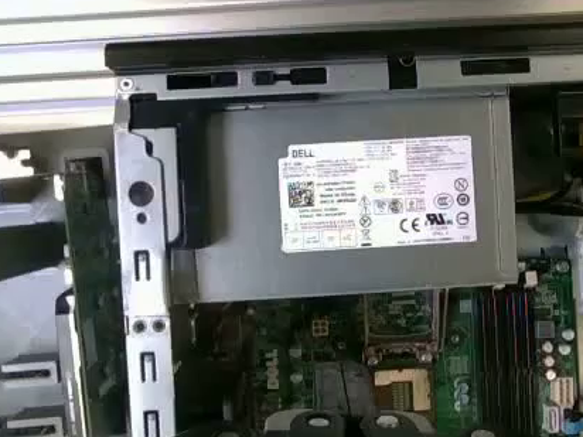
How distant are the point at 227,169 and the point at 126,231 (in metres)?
0.04

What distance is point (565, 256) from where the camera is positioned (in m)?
0.37

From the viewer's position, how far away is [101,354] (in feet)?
1.06

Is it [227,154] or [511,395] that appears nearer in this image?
[227,154]

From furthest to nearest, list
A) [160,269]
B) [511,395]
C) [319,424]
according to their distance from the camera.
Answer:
[511,395]
[160,269]
[319,424]

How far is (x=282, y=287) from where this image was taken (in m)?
0.22

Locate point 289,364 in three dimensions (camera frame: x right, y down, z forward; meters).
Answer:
(-0.001, 0.095, 0.367)

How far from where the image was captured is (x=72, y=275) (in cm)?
29.9

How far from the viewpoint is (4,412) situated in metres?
0.38

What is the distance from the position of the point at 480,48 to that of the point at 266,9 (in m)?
0.20

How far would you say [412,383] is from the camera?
367 millimetres

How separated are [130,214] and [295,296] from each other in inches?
2.79

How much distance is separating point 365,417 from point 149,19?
329 mm

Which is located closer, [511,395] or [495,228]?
[495,228]

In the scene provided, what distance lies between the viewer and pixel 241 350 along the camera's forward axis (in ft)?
1.03

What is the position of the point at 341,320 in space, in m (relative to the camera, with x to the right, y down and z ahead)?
(0.033, 0.066, 0.365)

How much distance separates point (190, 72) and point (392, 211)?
0.312 ft

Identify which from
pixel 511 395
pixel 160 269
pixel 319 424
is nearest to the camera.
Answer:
pixel 319 424

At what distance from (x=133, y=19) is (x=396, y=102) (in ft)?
0.76

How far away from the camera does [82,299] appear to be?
30.7cm

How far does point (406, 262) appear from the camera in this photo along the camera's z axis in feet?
0.73

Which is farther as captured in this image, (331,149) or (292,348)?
(292,348)

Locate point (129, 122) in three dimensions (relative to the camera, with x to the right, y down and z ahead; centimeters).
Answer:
(-6.0, -3.6, 20.9)
